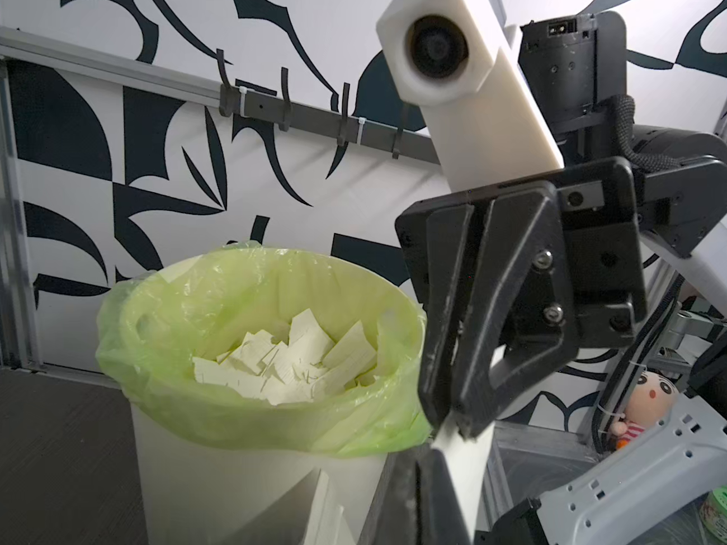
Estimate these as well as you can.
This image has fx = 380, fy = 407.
[request] Estimate depth: the green-lined bin at 226,495.
[reply] 11.7 in
[request] Quick check: how far is the spot at 49,204 from the green-lined bin at 226,495?
[reply] 21.9 in
[request] Estimate how far from the lens the spot at 697,5 is.
[reply] 17.0 in
[request] Please tell me the depth of the spot at 148,438 as seen from the camera.
[reply] 12.1 in
[request] Please tell me the depth of the spot at 49,204 as seen from the camera.
[reply] 24.8 in
[request] Calculate the distance from the spot at 148,438 to the spot at 458,309.
[reply] 11.2 in
